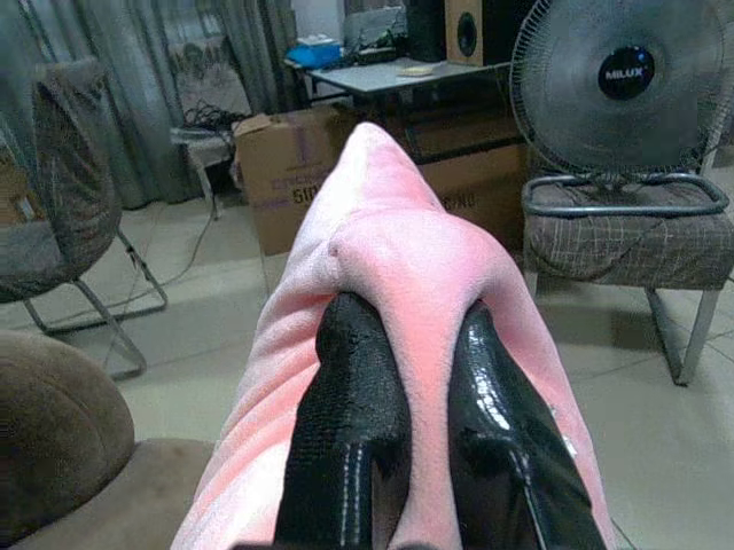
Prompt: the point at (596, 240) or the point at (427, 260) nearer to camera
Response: The point at (427, 260)

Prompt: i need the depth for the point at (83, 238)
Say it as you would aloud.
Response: One hundred twenty-four centimetres

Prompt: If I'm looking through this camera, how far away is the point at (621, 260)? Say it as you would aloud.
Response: Ninety-six centimetres

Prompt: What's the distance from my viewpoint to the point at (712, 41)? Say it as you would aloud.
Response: Eighty-nine centimetres

